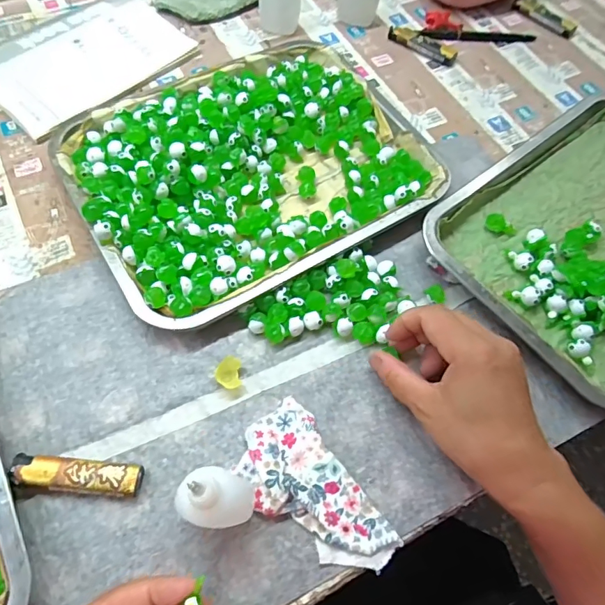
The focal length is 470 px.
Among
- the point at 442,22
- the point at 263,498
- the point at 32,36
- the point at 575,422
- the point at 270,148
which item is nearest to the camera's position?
the point at 263,498

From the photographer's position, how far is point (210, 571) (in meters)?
0.281

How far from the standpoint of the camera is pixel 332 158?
1.443 feet

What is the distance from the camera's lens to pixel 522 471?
0.266 m

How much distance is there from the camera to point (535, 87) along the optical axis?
0.510 meters

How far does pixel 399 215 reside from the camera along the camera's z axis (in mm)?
393

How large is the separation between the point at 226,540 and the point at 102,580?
74 mm

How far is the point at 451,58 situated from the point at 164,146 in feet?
1.092

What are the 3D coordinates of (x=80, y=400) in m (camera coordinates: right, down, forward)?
(-0.155, 0.068, 0.324)

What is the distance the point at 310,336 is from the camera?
0.359 metres

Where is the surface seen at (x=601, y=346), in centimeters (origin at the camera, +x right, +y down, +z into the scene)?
(23.4, 3.5, 36.6)

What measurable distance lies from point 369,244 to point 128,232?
0.193 metres

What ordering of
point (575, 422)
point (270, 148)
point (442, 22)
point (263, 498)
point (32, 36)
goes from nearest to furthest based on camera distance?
point (263, 498) < point (575, 422) < point (270, 148) < point (32, 36) < point (442, 22)

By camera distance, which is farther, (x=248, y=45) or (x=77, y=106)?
(x=248, y=45)

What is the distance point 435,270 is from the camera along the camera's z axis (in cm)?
39.5

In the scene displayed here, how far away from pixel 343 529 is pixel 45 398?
220mm

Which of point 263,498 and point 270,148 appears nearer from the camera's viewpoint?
point 263,498

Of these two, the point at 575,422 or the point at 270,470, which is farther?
the point at 575,422

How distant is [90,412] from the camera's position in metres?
0.320

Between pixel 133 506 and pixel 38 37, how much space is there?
0.471m

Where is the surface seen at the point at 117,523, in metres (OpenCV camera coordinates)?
(-0.116, 0.138, 0.290)

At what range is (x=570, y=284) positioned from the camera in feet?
1.191

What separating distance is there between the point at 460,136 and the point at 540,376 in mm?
248
